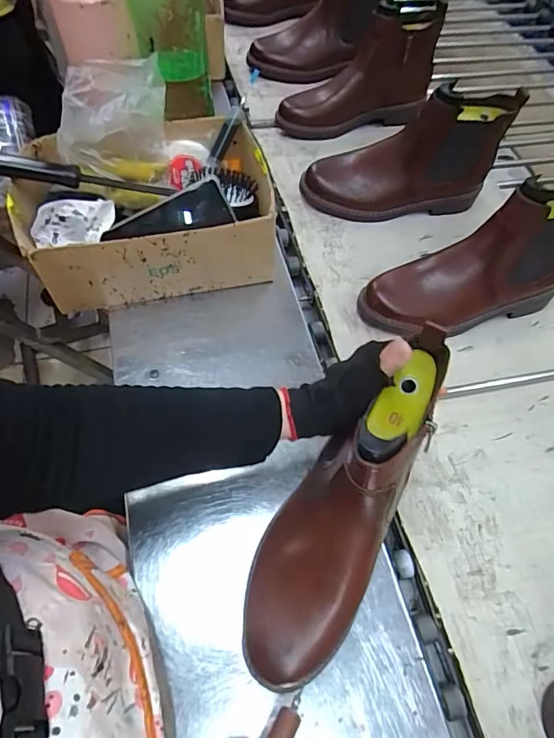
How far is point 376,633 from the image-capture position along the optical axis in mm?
407

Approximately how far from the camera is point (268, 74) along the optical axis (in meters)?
0.890

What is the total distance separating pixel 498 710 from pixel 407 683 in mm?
92

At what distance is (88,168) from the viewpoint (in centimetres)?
55.3

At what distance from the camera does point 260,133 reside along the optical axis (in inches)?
32.28

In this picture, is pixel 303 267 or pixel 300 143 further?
pixel 300 143

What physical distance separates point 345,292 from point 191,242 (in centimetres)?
22.5

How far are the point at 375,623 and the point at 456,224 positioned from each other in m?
0.575

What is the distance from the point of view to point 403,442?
0.311 meters

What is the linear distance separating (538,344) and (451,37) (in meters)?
0.790

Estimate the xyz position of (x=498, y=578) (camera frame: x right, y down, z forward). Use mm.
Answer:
(215, 204, 460)

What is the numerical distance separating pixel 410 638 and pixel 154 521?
9.91 inches

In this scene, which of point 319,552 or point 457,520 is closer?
point 319,552

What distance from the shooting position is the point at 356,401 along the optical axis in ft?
1.181

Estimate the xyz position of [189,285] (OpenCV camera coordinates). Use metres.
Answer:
(-0.106, -0.101, 0.571)

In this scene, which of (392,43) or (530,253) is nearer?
(530,253)

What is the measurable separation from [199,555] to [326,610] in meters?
0.296

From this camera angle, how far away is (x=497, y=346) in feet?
1.981

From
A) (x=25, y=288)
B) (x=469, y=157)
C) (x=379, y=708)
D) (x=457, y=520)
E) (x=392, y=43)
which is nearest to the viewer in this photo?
(x=379, y=708)

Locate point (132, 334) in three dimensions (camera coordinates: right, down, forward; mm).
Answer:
(-171, -40, 562)

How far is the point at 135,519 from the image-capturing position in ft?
1.487

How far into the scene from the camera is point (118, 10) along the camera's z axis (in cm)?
52.2

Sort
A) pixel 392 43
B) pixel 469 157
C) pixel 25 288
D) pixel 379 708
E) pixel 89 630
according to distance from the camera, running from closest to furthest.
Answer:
pixel 89 630 → pixel 379 708 → pixel 469 157 → pixel 392 43 → pixel 25 288
